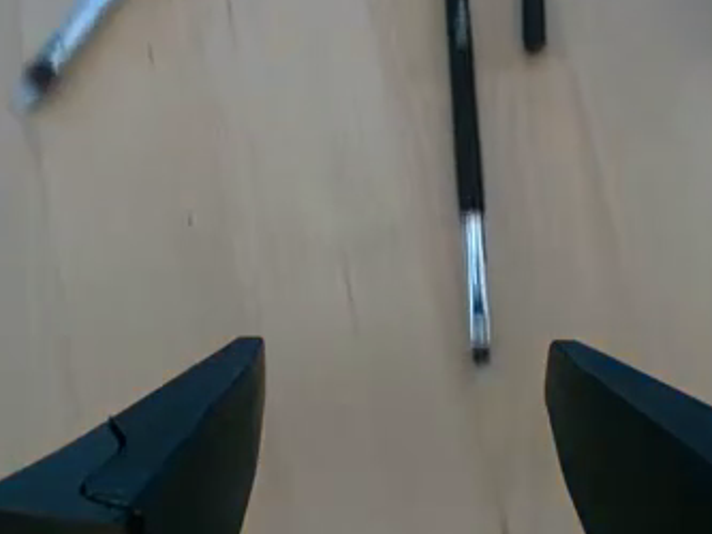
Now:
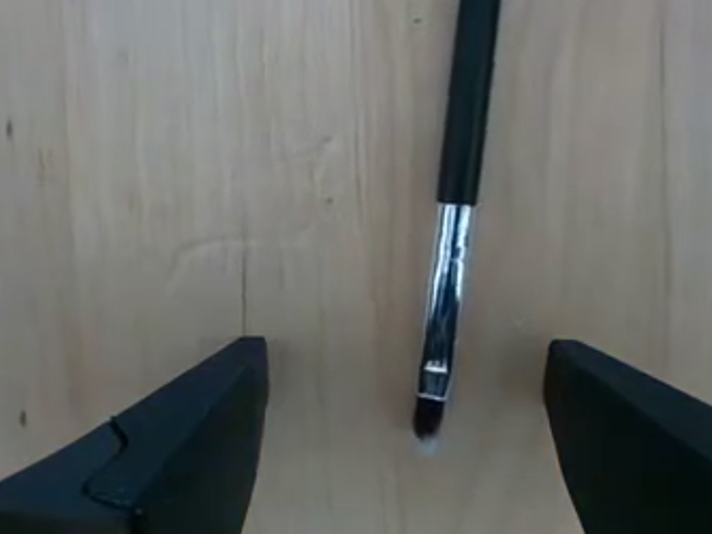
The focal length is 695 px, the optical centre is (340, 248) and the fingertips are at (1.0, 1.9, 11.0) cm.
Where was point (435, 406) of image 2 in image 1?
[484, 351]
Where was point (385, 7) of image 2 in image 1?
[410, 108]
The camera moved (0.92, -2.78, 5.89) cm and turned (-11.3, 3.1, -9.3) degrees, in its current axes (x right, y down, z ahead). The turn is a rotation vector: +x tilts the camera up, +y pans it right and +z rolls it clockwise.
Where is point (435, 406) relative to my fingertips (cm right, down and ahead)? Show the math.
Same point in image 1: (484, 351)
Lens distortion: small
With the camera's turn undone = (484, 351) rotated by (11.3, -3.1, 9.3) degrees = (437, 232)
Parallax in y = 232 − 406 = -174 px
Pixels from centre = 232 − 248 = -16 px
Depth = (focal length × move down − pixels from centre × move ahead) ÷ parallax = (695 × (-2.78) − (-16) × 5.89) ÷ (-174) = (-1932.1 − (-94.24)) ÷ (-174) = -1837.86 ÷ (-174) = 10.6 cm
Right of the camera = (x − centre x) × depth ÷ focal length = (435 − 340) × 10.6 ÷ 695 = 1.4 cm
Down from the camera = (y − centre y) × depth ÷ focal length = (406 − 248) × 10.6 ÷ 695 = 2.4 cm
From the fingertips = (right, down, depth) − fingertips = (1.4, 2.4, 10.6) − (1.0, 1.9, 11.0) = (0.4, 0.5, -0.4) cm
Would the fingertips close on that exact spot? yes
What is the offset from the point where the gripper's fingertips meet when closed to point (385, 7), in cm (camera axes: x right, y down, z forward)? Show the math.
Same point in image 1: (410, 108)
Lens distortion: small, but the point shifts too little to triangulate reliably
Depth ≈ 10.0 cm
Right of the camera = (x − centre x) × depth ÷ focal length = (385 − 340) × 10.0 ÷ 695 = 0.6 cm
Down from the camera = (y − centre y) × depth ÷ focal length = (7 − 248) × 10.0 ÷ 695 = -3.5 cm
From the fingertips = (right, down, depth) − fingertips = (0.6, -3.5, 10.0) − (1.0, 1.9, 11.0) = (-0.4, -5.4, -1.0) cm
Would the fingertips close on that exact spot? no
